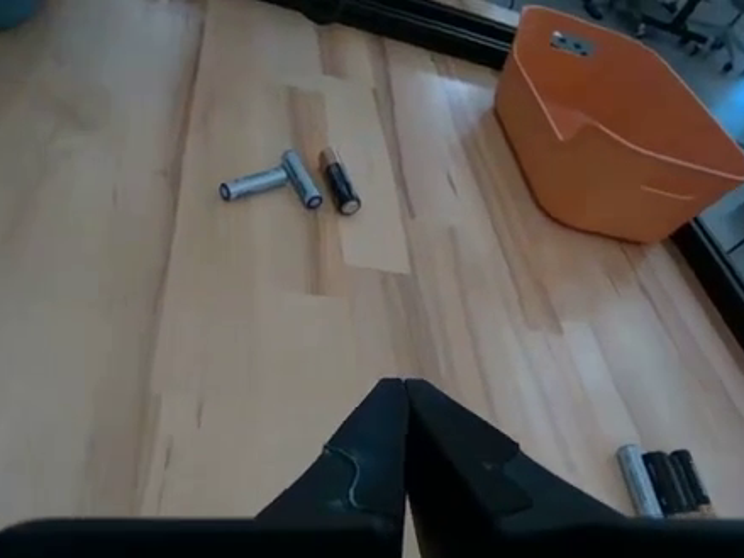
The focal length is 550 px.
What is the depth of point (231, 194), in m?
0.304
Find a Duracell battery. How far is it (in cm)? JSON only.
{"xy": [348, 202], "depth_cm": 32.7}
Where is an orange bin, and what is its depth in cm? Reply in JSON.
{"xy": [631, 158], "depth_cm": 34.5}
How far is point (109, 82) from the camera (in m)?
0.341
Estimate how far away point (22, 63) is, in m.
0.327
